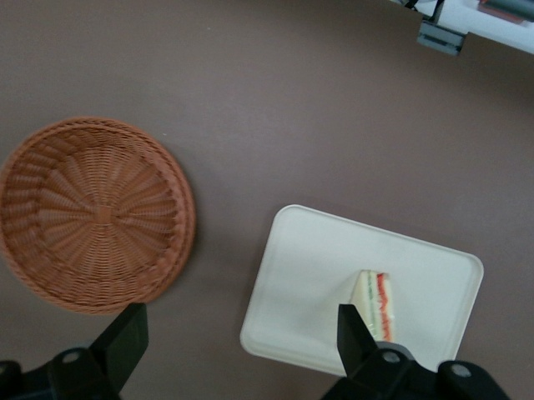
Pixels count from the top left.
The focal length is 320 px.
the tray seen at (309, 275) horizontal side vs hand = right
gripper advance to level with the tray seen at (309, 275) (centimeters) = 36.8
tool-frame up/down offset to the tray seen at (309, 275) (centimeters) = down 13.1
